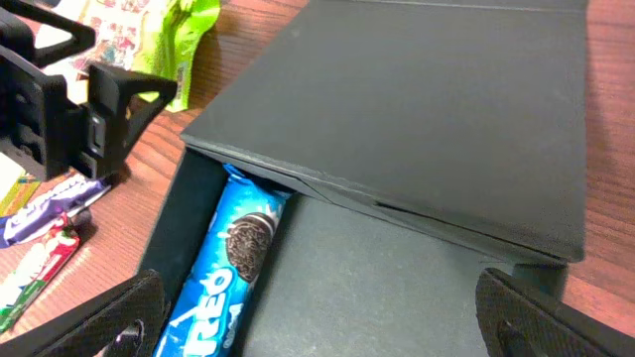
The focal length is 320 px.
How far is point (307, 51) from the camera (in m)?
0.237
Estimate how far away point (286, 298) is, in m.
0.228
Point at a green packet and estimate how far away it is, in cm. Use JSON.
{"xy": [151, 30], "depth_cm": 30.1}
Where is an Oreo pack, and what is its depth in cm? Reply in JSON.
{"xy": [199, 332], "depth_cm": 19.9}
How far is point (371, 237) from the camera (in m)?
0.219
